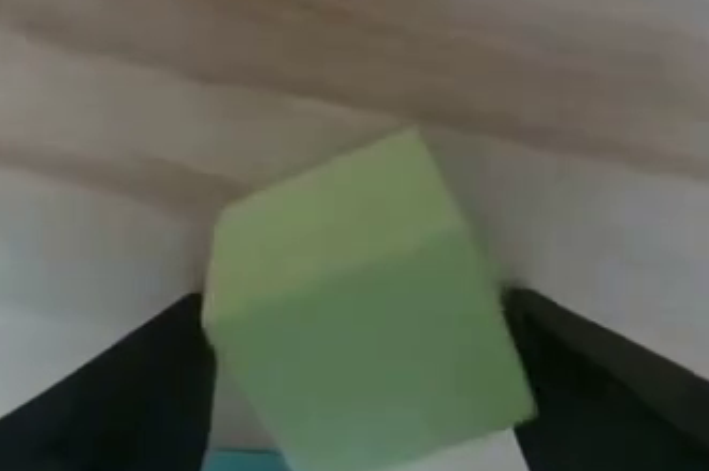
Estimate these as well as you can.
Wrist camera up/down from the gripper's centerline toward the light green cube seen at <371, 296> ... Up.
